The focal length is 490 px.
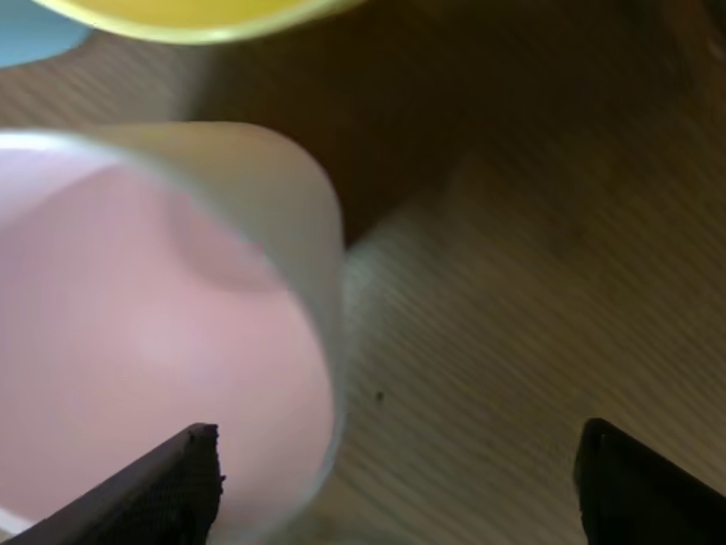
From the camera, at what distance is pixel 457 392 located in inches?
6.79

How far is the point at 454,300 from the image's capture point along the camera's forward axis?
0.525 ft

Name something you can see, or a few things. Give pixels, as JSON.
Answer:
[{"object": "pink cup", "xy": [99, 320]}]

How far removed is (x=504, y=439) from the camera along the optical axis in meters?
0.178

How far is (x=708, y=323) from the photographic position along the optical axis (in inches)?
6.13

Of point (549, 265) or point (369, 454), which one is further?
point (369, 454)

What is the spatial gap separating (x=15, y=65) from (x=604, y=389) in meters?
0.210

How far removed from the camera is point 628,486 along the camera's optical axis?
6.8cm

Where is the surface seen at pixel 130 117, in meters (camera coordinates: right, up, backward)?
(-0.068, 0.045, -0.147)

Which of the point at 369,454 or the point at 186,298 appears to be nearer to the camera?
the point at 186,298

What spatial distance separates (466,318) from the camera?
162 millimetres

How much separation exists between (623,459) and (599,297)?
94mm

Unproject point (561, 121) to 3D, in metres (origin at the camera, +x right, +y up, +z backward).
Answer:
(0.057, 0.043, -0.137)

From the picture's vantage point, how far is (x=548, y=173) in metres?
0.142

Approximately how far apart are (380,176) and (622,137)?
0.071m

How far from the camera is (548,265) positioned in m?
0.153

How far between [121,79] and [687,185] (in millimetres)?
168
